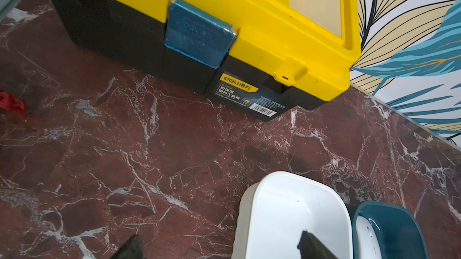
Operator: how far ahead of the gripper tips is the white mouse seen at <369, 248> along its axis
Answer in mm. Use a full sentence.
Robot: Along the gripper's pointing direction, the white mouse seen at <369, 248> lies ahead of the fingertips by 147mm.
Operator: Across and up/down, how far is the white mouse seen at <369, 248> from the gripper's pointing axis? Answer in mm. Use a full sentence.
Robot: In gripper coordinates, pointing the fingers straight at the white mouse seen at <369, 248> calls for a shift of 247mm right and 226mm down.
